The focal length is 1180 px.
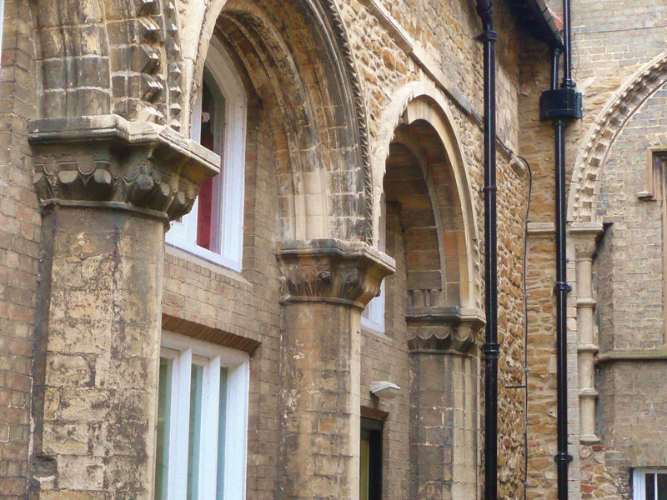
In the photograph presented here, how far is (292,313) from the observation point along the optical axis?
8.67 m

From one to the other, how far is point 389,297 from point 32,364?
6149 mm

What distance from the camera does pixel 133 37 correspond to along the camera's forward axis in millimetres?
5859

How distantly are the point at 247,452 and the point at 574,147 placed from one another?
7644 millimetres

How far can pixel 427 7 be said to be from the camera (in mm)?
11070

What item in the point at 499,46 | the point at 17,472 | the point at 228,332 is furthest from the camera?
the point at 499,46

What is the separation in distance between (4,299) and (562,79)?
10329 mm

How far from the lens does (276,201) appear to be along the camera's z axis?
345 inches

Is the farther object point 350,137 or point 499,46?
point 499,46

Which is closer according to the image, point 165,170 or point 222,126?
point 165,170

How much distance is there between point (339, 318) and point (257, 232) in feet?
2.88

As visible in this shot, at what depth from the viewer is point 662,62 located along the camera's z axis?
14.3 m

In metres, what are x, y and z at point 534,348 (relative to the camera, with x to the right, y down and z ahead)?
(2.41, 1.19, 14.12)

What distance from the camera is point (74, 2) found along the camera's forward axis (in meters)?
5.84

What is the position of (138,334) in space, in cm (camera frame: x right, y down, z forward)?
(-94, 41, 570)

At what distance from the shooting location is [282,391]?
8.55 m

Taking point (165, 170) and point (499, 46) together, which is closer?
point (165, 170)

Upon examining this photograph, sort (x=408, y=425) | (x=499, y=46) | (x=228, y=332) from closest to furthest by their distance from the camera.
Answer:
1. (x=228, y=332)
2. (x=408, y=425)
3. (x=499, y=46)

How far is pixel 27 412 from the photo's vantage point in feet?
18.3

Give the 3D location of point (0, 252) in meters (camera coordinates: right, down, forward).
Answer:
(-1.56, 0.01, 5.51)

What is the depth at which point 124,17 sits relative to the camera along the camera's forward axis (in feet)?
19.2

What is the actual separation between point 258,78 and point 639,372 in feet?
23.7

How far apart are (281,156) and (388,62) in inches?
60.2
